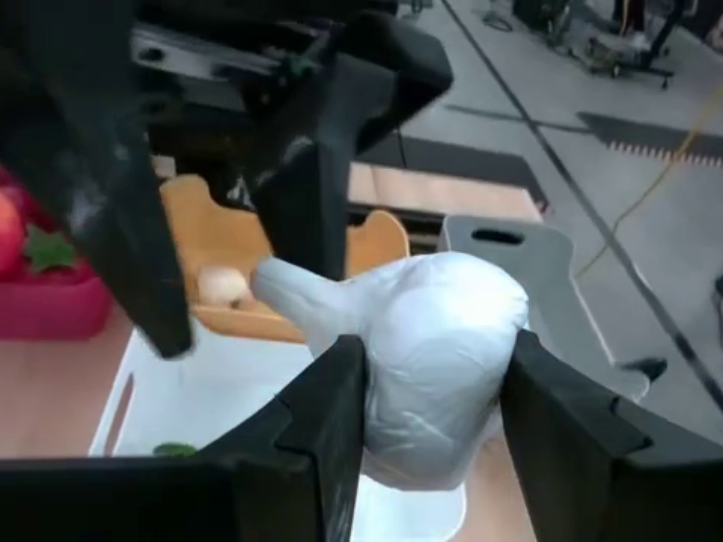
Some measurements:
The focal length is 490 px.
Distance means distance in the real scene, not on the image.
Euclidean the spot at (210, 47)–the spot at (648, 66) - 541 cm
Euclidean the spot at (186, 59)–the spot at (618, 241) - 253 cm
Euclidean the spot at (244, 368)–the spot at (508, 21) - 519 cm
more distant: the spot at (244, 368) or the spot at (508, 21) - The spot at (508, 21)
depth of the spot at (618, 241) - 230 cm
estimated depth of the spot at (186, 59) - 14 cm
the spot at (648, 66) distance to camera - 443 cm
